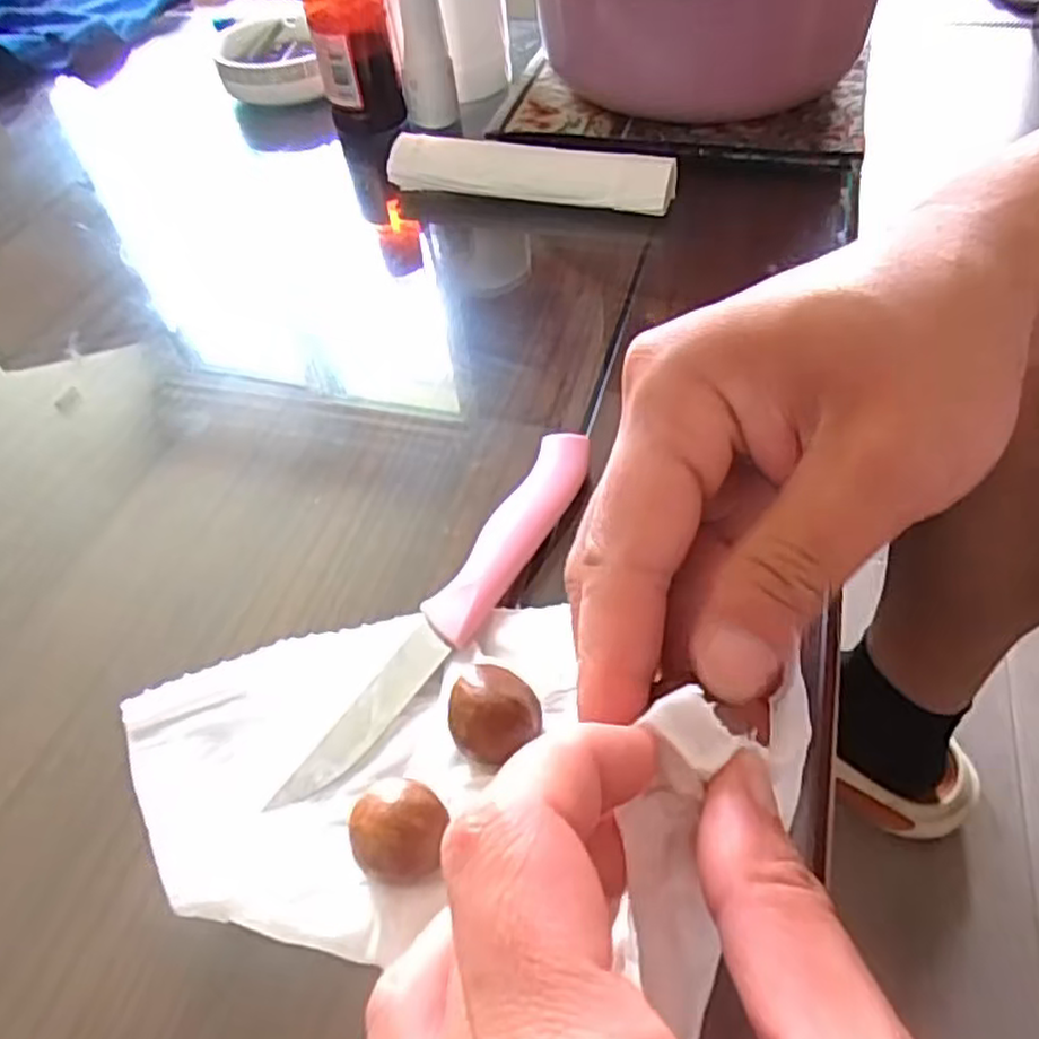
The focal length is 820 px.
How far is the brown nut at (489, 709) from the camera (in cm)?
21.6
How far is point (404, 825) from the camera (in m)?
0.187
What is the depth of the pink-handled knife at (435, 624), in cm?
24.7
